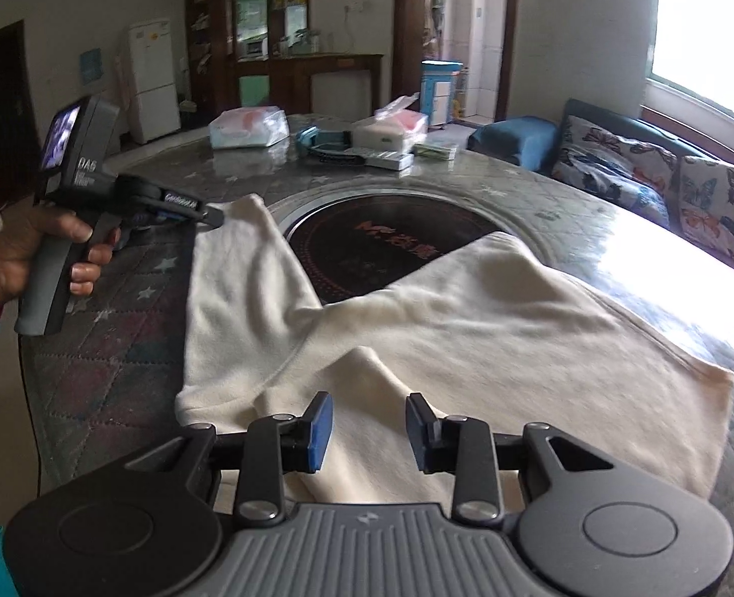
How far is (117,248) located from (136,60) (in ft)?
13.419

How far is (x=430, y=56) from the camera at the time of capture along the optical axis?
10.900ft

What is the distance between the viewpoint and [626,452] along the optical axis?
0.166 meters

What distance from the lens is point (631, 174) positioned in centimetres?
135.8

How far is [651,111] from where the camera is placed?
1.536 metres

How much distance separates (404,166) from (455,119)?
12.957 ft

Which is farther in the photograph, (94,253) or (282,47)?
(282,47)

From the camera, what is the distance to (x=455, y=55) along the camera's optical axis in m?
3.652

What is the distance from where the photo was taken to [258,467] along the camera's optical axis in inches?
2.81

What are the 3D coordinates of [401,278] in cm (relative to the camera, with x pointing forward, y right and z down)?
(31.3, 2.9, -1.7)

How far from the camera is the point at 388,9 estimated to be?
6.581 feet

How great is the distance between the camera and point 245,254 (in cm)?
33.1

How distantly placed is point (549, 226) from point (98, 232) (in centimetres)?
46.0

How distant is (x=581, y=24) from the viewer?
134.7 centimetres

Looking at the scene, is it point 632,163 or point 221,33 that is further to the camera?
point 221,33

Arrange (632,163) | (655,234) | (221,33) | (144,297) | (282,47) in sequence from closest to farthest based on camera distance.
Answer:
(144,297)
(655,234)
(632,163)
(282,47)
(221,33)

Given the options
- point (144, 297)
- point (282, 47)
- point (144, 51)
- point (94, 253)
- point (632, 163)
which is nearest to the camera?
point (94, 253)

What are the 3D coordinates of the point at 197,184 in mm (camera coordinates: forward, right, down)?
(484, -244, -166)

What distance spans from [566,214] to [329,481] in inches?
16.81

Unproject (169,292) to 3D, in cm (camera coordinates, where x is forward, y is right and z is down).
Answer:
(28.7, -16.8, -0.6)

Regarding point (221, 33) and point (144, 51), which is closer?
point (144, 51)

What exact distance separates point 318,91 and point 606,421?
283.7 cm

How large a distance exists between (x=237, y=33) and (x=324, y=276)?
15.828ft
